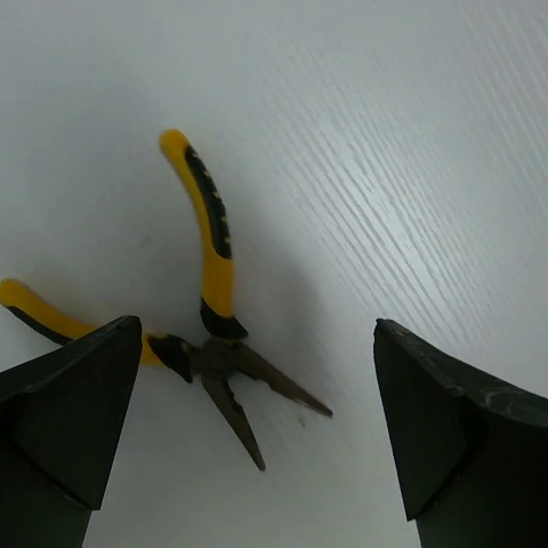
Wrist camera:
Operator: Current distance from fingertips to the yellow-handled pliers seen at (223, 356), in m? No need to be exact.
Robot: 0.06 meters.
